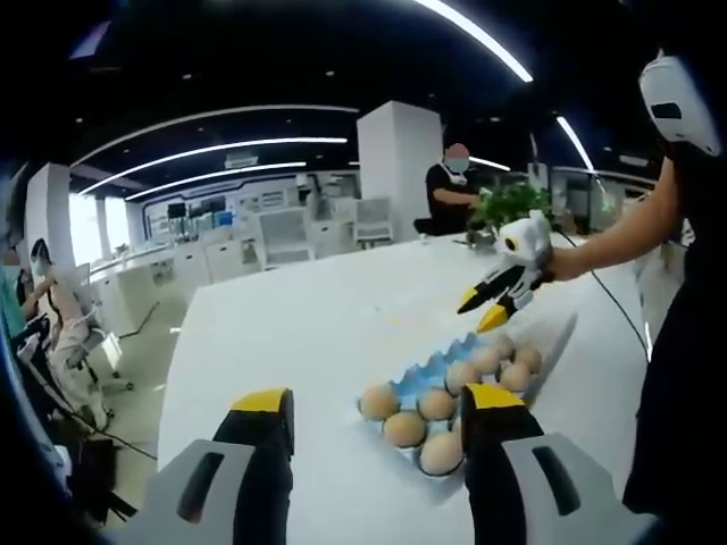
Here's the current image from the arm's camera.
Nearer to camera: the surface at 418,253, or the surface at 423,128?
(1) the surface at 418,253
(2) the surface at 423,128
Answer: (1)
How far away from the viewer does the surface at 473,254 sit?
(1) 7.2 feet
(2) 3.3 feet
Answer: (2)
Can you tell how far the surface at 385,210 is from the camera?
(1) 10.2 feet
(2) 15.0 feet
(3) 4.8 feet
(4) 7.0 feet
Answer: (1)
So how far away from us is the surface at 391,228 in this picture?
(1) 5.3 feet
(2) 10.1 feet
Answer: (2)
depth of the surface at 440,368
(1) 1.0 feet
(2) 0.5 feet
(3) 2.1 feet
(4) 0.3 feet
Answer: (1)
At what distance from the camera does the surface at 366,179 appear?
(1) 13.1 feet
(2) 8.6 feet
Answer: (1)
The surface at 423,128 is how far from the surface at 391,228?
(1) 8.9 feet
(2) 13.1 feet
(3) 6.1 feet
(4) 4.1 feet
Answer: (3)
